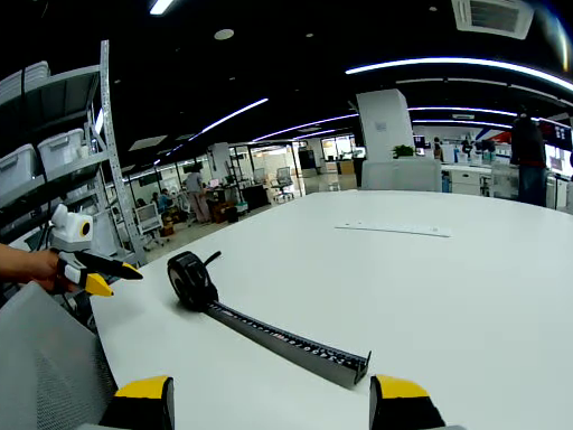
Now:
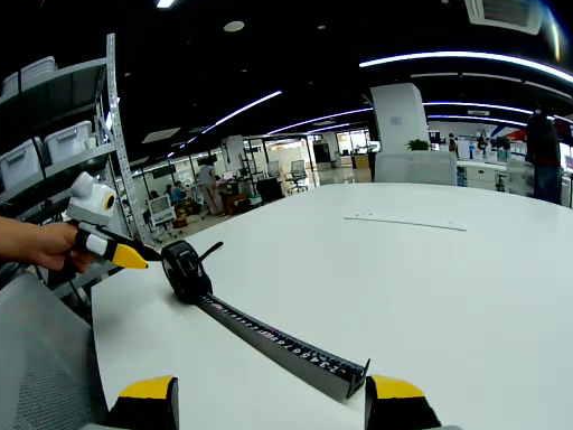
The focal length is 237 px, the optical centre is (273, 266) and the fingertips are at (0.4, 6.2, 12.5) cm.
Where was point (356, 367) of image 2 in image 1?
[360, 359]
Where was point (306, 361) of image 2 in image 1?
[315, 356]
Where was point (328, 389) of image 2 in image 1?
[336, 377]
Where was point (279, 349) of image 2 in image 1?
[290, 348]
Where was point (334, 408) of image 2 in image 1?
[342, 394]
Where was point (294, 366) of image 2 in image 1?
[304, 361]
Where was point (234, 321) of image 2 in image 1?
[244, 326]
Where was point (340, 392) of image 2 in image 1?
[348, 379]
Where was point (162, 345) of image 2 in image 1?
[172, 349]
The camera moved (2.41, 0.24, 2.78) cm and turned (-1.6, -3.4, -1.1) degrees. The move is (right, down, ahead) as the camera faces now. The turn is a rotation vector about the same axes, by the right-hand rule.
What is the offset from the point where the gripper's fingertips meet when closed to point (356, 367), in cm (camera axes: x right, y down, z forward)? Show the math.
Same point in image 1: (360, 359)
Lens distortion: large, but it mostly cancels out here
With the camera's turn undone = (360, 359) rotated by (1.6, 3.4, 1.1) degrees = (374, 355)
Shift in x = 374 - 356 = 18 px
Pixels from centre = 374 - 273 = 101 px
Depth = (focal length · move right - pixels from centre · move ahead) / shift = (237 · 2.41 - 101 · 2.78) / 18 = (571.17 - 280.78) / 18 = 290.39 / 18 = 16.1 cm
Right of the camera ≈ 6.3 cm
Down from the camera ≈ 7.7 cm
Offset = (right, down, depth) - fingertips = (6.3, 7.7, 16.1) - (0.4, 6.2, 12.5) = (5.9, 1.5, 3.6) cm
Between the fingers? no
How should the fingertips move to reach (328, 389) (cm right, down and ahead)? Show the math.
Same point in image 1: (336, 377)
Lens distortion: too large to triangulate
Depth ≈ 15.7 cm
Right of the camera ≈ 4.1 cm
Down from the camera ≈ 9.2 cm
Offset = (right, down, depth) - fingertips = (4.1, 9.2, 15.7) - (0.4, 6.2, 12.5) = (3.7, 3.0, 3.2) cm
Between the fingers? no
